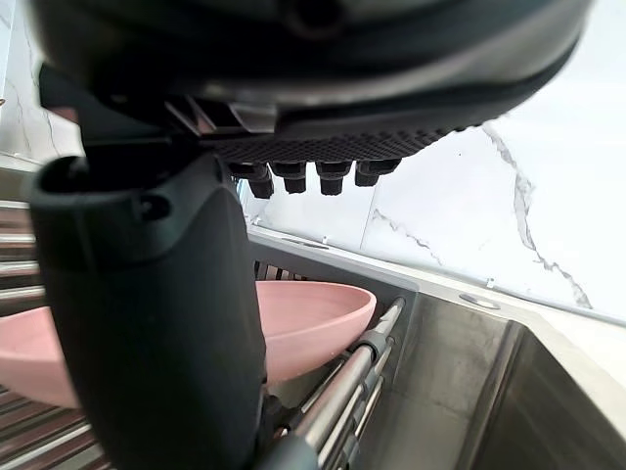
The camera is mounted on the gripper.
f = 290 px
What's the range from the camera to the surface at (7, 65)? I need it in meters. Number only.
0.776

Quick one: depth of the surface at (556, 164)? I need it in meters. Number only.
0.312

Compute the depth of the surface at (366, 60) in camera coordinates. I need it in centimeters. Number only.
4.5

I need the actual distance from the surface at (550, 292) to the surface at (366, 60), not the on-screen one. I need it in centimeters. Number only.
37.3

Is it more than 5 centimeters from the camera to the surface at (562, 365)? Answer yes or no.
yes

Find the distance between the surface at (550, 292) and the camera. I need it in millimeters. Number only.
315

